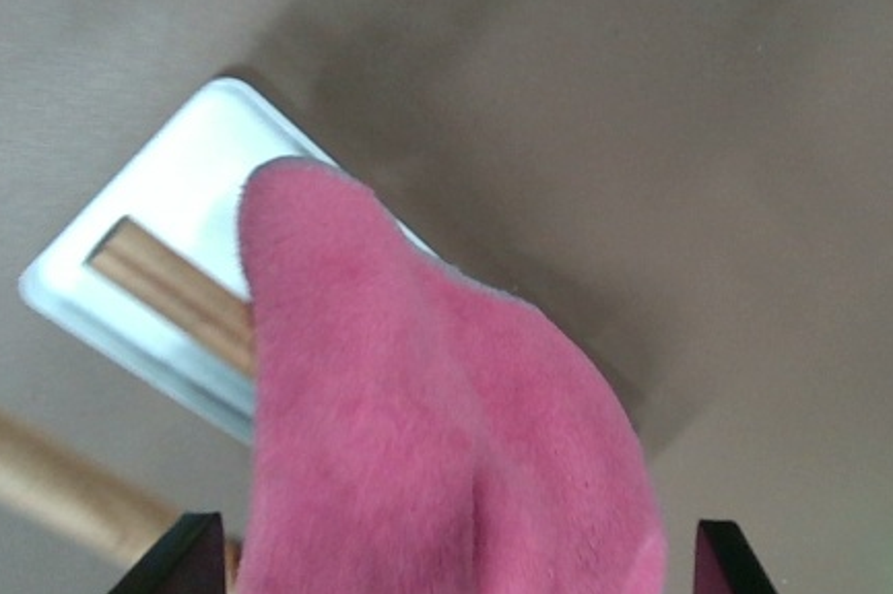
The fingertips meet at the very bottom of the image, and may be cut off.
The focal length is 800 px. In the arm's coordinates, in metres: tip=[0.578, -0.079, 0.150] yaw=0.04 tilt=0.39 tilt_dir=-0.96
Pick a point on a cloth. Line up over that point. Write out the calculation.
Cloth: at (434, 465)
Where the gripper would land: (435, 453)
Gap right in the image ≈ -0.001 m
Gap up in the image ≈ -0.003 m
Image right, in the arm's axes = (cos(yaw), sin(yaw)) = (cos(0.04), sin(0.04)) = (0.999, 0.040)
Image up, in the arm's axes = (-sin(yaw), cos(yaw)) = (-0.040, 0.999)
Move = gap right × image right + gap up × image up = -0.001 × (0.999, 0.040) + (-0.003) × (-0.040, 0.999) = (-0.001, -0.003) m
Target = tip + move = (0.578, -0.079) + (-0.001, -0.003) = (0.577, -0.082) m
Distance to move = √((-0.001)² + (-0.003)²) = 0.003 m
Lined up to begin with (within 0.02 m)? 0.003 < 0.02, so yes
